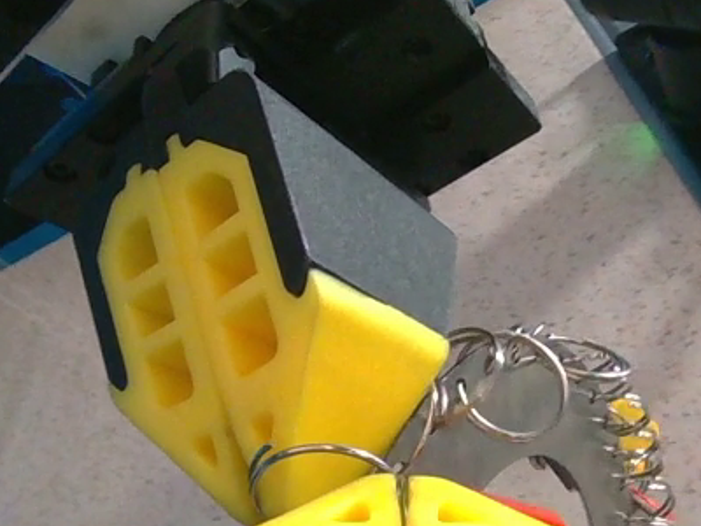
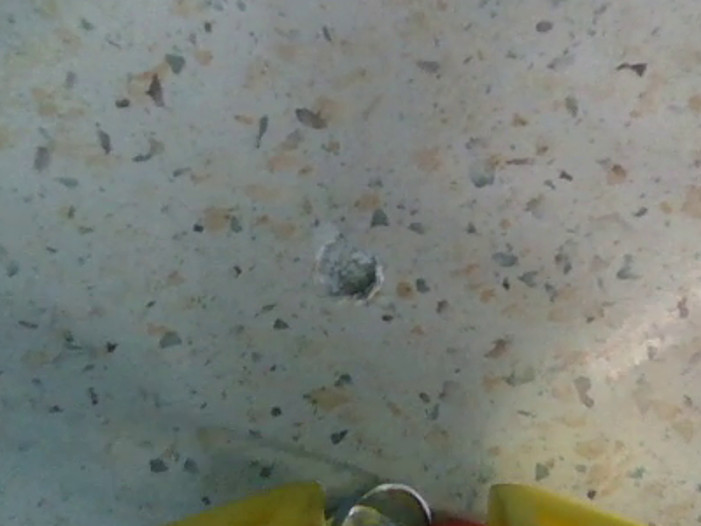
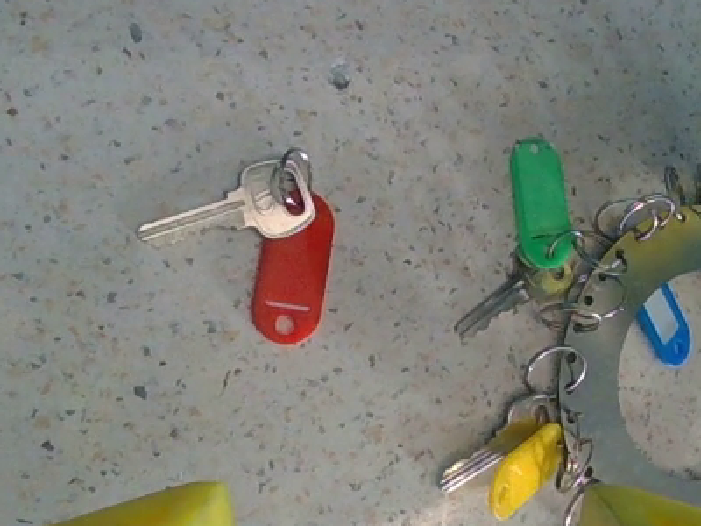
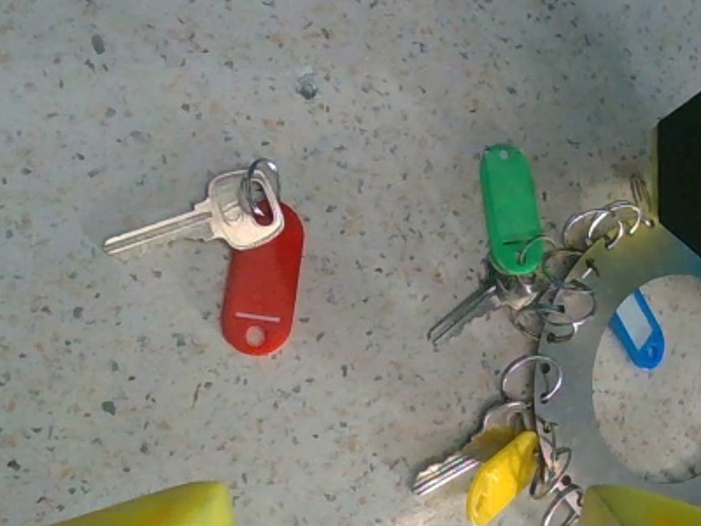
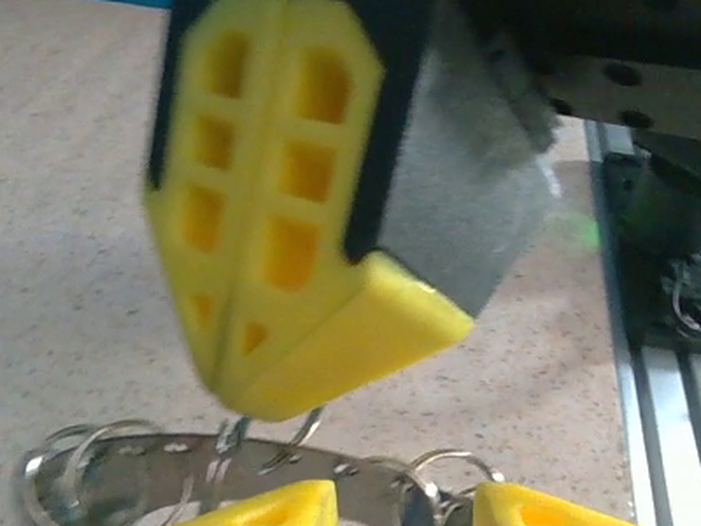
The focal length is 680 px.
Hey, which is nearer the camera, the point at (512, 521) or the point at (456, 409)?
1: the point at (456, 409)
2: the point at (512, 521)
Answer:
2: the point at (512, 521)
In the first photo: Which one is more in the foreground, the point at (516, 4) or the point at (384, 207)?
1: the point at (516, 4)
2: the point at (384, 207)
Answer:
2: the point at (384, 207)
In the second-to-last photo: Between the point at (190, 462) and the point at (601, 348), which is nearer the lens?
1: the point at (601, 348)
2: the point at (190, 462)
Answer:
2: the point at (190, 462)
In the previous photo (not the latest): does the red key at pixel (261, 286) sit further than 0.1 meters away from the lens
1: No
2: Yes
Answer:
2: Yes
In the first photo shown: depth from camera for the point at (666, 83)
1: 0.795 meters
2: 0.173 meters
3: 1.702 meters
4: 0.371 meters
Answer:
4: 0.371 meters
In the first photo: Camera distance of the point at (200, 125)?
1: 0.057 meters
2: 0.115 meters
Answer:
2: 0.115 meters
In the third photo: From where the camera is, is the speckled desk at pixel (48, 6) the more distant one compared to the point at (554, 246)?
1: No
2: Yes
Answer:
1: No
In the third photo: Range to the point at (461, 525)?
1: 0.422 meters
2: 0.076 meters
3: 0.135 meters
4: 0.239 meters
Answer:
4: 0.239 meters
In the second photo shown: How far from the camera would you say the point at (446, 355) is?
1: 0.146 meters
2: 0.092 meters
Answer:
2: 0.092 meters
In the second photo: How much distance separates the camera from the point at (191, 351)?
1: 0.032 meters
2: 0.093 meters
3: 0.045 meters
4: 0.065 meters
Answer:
2: 0.093 meters
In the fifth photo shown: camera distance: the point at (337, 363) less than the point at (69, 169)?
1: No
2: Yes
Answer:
2: Yes
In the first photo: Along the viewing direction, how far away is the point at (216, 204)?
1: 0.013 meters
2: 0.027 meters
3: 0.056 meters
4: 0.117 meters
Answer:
4: 0.117 meters
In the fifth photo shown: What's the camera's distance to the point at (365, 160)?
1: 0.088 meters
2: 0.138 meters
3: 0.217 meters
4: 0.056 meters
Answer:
1: 0.088 meters
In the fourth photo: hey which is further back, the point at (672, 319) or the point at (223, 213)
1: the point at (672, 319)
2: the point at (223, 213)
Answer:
1: the point at (672, 319)
